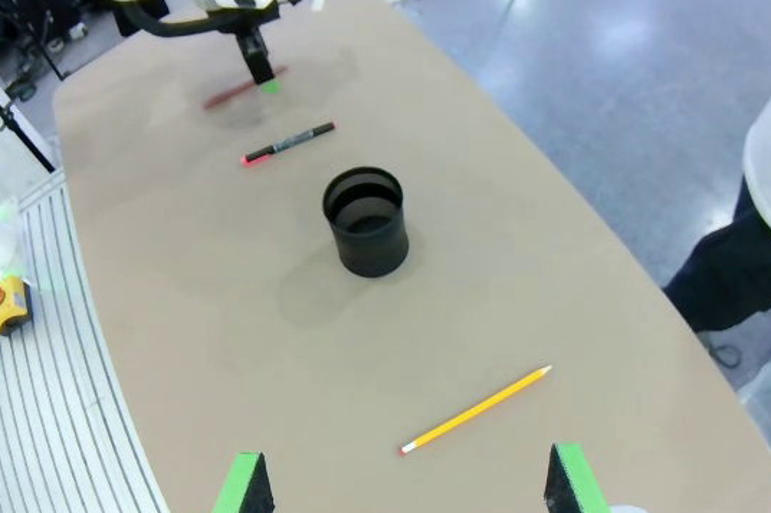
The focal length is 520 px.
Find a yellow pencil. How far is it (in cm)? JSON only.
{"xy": [535, 375], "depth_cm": 52.9}
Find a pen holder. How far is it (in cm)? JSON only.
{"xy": [363, 200], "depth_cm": 56.0}
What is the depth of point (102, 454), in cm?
66.7
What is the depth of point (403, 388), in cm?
54.1
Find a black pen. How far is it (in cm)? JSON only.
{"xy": [261, 155], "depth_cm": 66.1}
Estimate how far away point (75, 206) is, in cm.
66.9
